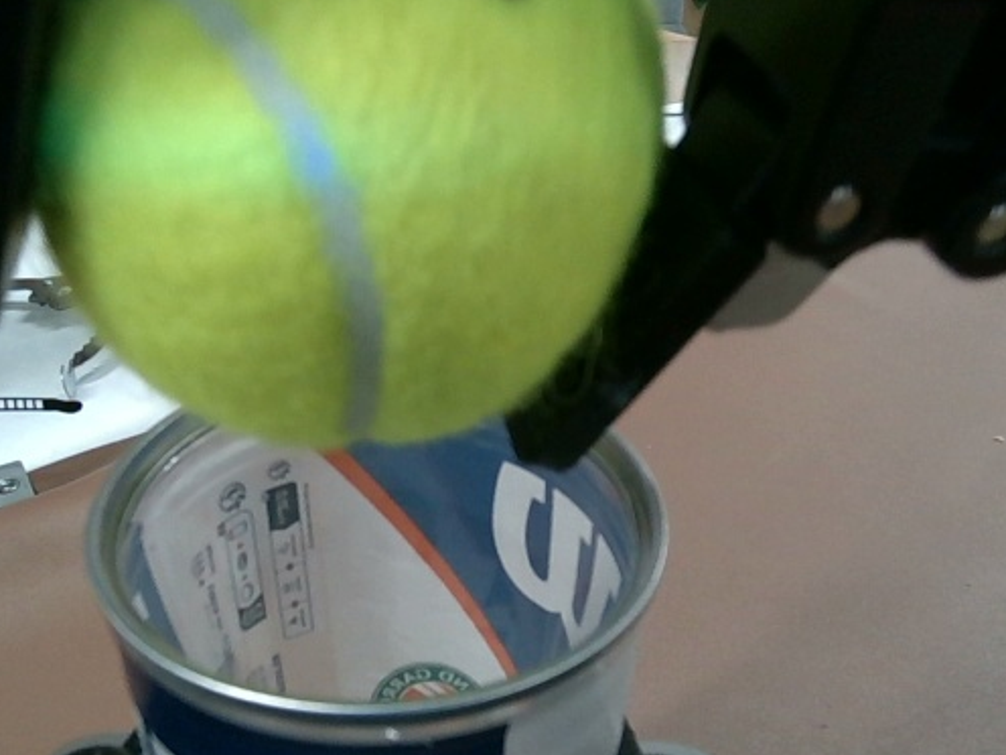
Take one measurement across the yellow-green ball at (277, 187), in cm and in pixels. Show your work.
Physical span ≈ 6.3 cm
Edge pixels: (37, 187), (650, 187)
Span in the image = 650 - 37 = 613 px
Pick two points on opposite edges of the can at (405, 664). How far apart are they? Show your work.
Physical span ≈ 6.5 cm
Edge pixels: (122, 655), (631, 672)
Span in the image = √((631 - 122)² + (672 - 655)²) = 509 px
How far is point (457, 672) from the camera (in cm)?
16.8
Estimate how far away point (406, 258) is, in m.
0.076
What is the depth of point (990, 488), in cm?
44.9
